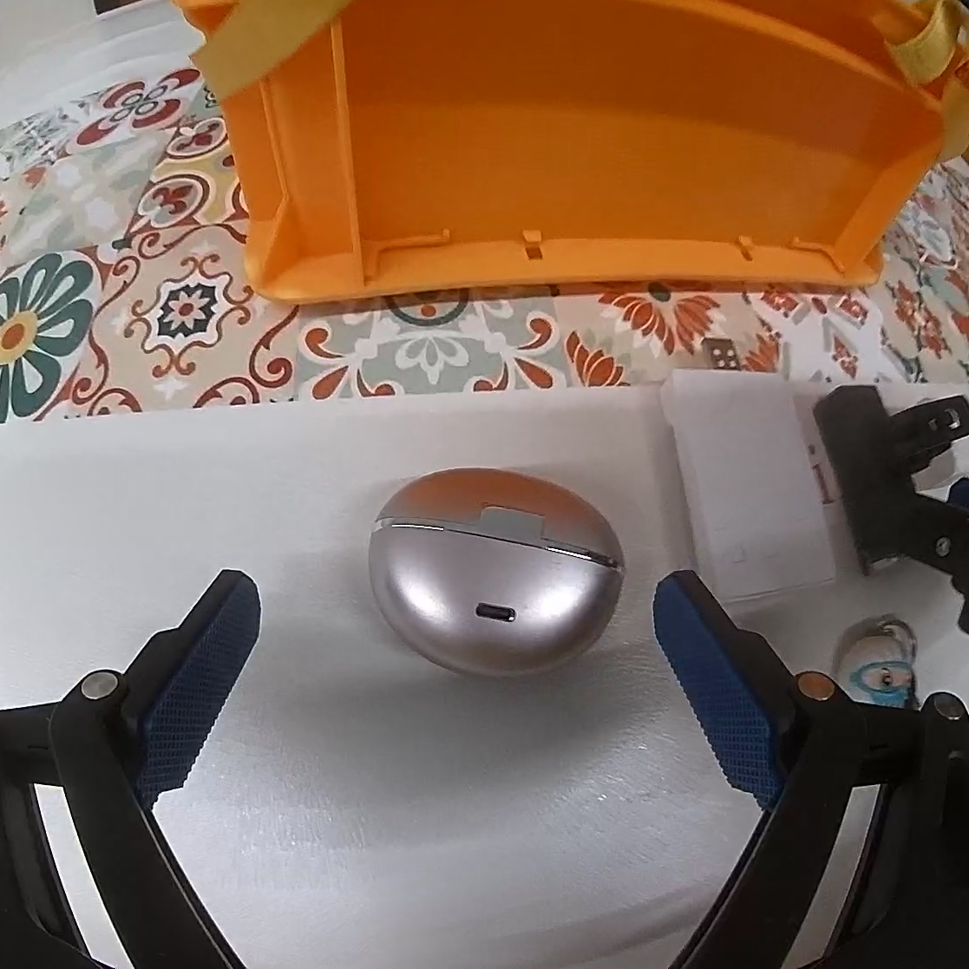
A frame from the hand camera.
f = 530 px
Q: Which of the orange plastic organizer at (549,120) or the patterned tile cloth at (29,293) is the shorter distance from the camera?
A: The orange plastic organizer
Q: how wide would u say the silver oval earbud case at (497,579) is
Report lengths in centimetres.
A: Around 6.2 centimetres
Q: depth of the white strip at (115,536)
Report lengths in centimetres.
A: Around 14.0 centimetres
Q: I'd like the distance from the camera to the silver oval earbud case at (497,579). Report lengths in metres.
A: Around 0.116 metres
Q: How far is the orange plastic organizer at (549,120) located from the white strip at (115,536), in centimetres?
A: Around 18.1 centimetres
